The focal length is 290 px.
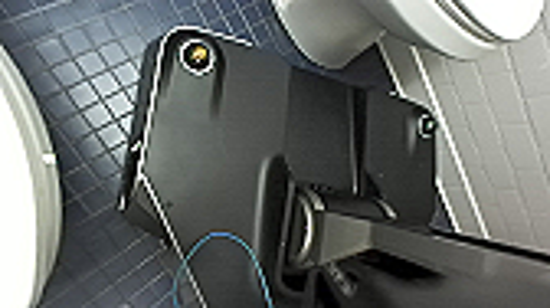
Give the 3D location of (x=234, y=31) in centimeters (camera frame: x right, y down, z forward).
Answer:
(-9.5, -33.8, 75.6)

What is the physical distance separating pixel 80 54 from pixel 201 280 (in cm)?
53.4

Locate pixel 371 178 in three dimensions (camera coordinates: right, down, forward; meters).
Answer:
(0.200, 0.033, 0.584)

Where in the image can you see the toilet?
(345,34)

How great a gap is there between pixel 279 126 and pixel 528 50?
0.754 meters

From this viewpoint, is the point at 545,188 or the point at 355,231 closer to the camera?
the point at 355,231

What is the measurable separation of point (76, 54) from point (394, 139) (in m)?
0.697

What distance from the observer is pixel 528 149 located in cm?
90.4

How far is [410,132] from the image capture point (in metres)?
0.658

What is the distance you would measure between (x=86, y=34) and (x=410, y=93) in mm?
1017

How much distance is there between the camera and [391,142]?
0.625 metres

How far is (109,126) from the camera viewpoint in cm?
64.3

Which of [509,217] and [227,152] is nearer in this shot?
[227,152]

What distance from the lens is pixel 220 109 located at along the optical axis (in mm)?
473

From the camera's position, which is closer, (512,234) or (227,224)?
(227,224)

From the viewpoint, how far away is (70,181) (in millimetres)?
614

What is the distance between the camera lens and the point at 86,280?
625 millimetres

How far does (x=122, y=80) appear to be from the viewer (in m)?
0.652
